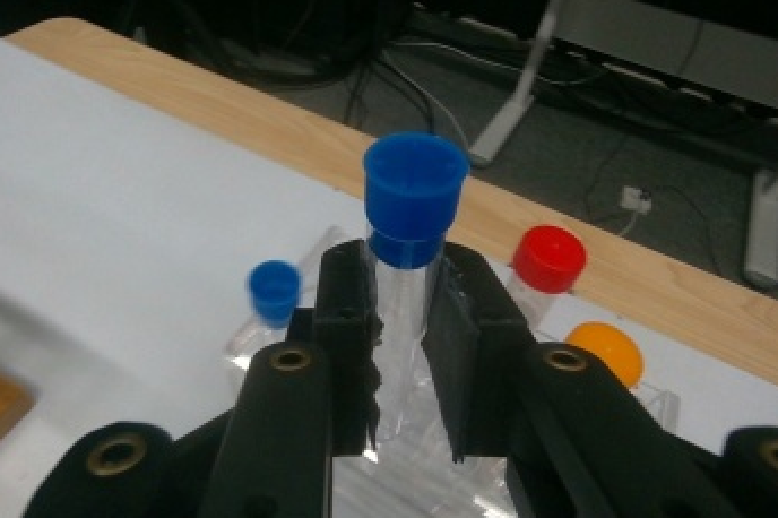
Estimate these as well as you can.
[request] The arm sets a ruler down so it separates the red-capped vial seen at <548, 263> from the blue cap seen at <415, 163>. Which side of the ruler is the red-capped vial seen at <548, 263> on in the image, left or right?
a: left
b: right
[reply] b
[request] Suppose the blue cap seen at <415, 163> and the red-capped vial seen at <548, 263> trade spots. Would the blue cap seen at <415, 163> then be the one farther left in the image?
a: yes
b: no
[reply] b
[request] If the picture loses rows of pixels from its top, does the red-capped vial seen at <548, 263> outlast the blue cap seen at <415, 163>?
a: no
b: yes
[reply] b
